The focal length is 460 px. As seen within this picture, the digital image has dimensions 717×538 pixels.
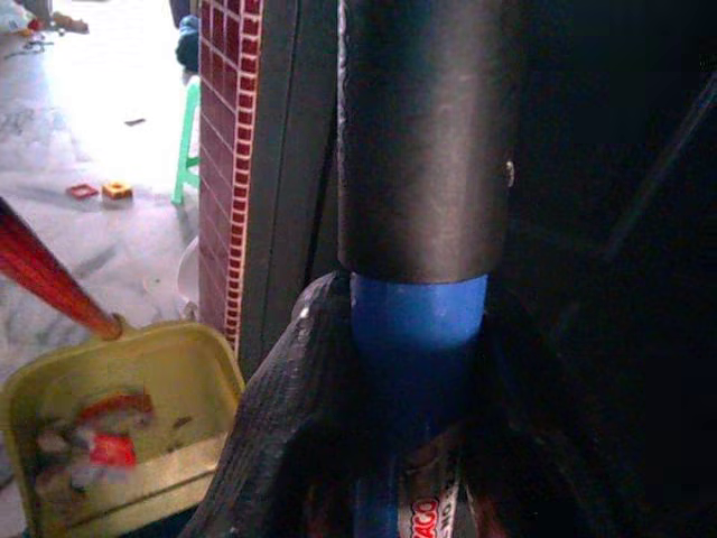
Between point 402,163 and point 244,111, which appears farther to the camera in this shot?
point 244,111

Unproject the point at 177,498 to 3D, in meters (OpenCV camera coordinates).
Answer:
(-0.245, 0.315, 0.610)

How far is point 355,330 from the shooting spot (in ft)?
0.226

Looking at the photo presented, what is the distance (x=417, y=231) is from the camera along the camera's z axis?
0.059 metres

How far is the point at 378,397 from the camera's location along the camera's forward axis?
7.0 centimetres

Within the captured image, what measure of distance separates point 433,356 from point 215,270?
28.79 inches

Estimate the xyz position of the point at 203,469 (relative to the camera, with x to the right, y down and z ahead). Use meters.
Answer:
(-0.217, 0.285, 0.630)

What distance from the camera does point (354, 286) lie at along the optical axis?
67mm

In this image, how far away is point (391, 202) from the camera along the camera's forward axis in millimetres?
59

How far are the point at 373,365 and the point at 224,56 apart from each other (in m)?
0.564

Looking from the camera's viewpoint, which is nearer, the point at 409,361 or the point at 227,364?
the point at 409,361

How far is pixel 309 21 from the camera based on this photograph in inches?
19.10

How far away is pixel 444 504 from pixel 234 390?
65.5 cm

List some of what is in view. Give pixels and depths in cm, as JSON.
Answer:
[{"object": "blue broom handle", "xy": [420, 337], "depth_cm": 6.4}]

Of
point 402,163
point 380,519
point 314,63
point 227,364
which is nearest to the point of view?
point 402,163

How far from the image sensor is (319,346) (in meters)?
0.065

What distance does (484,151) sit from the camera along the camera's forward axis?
5.9cm
